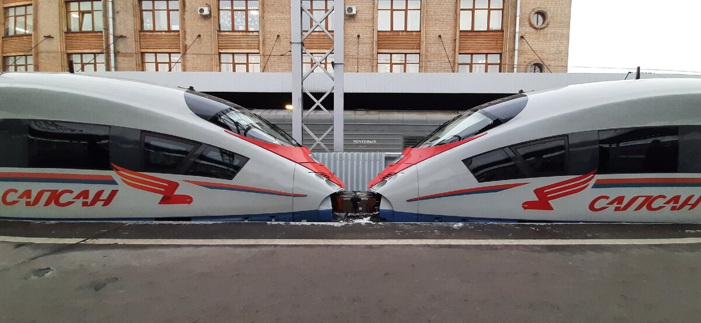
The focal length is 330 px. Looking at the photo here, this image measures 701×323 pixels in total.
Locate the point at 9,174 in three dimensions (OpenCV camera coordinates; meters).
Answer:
(-4.18, 0.16, 4.07)

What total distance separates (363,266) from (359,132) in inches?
350

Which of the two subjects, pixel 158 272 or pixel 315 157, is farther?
pixel 315 157

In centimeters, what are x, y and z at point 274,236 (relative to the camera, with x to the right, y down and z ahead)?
(-82, 81, 355)

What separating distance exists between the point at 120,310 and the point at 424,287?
2041 mm

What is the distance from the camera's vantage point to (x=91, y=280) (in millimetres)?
2545

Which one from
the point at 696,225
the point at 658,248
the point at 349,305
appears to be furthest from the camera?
the point at 696,225

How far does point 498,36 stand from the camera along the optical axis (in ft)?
68.0

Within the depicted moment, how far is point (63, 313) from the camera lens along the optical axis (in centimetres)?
209

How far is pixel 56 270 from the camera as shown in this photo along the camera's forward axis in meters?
2.72

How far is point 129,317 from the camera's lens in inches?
80.9

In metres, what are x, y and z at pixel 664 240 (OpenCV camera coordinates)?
(3.29, 0.83, 3.49)

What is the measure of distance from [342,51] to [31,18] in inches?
1082

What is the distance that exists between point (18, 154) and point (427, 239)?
499 cm

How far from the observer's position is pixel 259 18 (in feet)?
68.4

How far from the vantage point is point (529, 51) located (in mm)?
20484

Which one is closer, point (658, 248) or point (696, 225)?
point (658, 248)

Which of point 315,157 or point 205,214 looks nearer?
point 205,214

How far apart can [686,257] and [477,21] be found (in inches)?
814

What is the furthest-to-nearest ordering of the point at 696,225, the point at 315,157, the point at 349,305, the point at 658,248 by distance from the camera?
1. the point at 315,157
2. the point at 696,225
3. the point at 658,248
4. the point at 349,305

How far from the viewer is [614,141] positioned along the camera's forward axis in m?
4.07

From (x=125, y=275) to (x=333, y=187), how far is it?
99.3 inches

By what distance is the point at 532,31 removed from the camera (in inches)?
798
